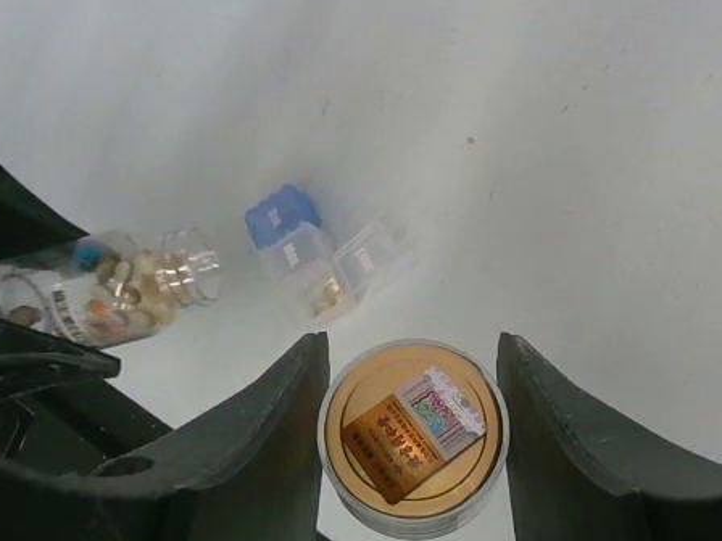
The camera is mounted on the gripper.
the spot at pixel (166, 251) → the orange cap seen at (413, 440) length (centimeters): 18.2
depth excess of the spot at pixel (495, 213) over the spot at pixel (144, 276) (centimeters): 8.2
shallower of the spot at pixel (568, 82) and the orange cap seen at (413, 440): orange cap seen at (413, 440)
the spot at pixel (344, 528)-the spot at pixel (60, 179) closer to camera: spot at pixel (344, 528)
